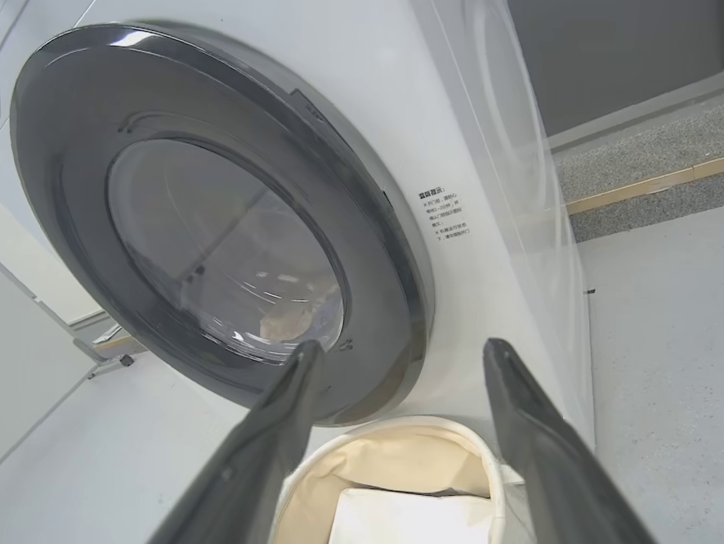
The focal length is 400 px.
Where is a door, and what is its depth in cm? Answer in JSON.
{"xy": [63, 204], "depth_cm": 41.2}
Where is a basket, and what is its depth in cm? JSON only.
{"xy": [308, 499], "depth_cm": 54.8}
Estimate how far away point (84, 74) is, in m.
0.289
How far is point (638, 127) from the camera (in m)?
1.087
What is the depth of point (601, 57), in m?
1.052
